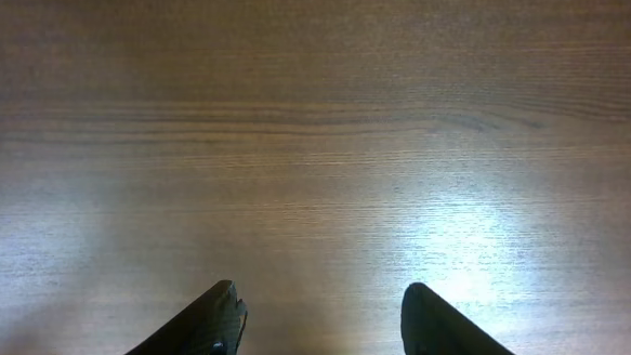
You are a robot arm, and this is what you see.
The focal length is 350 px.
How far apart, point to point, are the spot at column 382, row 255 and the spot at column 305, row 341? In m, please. About 0.136 m.
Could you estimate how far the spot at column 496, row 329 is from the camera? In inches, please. About 15.5 in.
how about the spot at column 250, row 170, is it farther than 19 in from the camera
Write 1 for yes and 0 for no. 0
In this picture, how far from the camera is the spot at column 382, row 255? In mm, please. About 359 mm.
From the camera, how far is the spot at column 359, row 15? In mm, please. About 282 mm.
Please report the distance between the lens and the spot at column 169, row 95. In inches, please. About 11.9 in.
